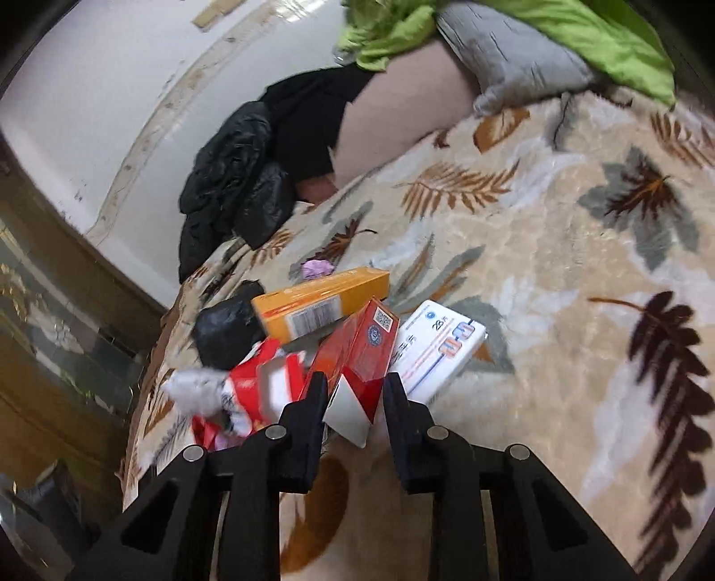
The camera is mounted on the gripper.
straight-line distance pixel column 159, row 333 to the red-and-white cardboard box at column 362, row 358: 120.3 cm.
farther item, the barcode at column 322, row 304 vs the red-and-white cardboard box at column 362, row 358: The barcode.
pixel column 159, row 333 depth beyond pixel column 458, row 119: 54.2 cm.
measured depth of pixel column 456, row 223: 23.1 cm.
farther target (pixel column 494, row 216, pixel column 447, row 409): Pixel column 494, row 216.
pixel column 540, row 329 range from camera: 13.4 cm.
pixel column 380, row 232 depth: 29.9 cm.
